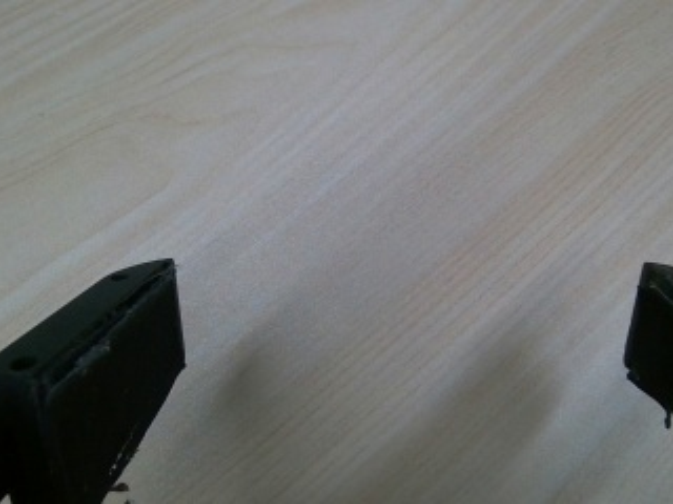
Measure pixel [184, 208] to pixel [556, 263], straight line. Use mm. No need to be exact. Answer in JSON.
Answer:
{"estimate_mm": 102}
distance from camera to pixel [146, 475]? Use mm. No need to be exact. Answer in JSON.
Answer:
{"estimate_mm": 106}
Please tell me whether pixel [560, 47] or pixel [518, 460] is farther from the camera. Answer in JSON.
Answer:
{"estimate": "pixel [560, 47]"}
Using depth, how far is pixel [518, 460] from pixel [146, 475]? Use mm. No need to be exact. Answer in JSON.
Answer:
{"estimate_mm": 86}
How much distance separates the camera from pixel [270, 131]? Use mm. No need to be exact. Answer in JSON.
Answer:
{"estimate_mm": 135}
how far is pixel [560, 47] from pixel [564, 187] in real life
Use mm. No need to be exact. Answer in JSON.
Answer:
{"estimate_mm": 51}
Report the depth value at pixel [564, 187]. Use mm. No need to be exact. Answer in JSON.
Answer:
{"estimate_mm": 126}
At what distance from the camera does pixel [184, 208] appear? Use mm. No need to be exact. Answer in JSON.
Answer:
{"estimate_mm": 127}
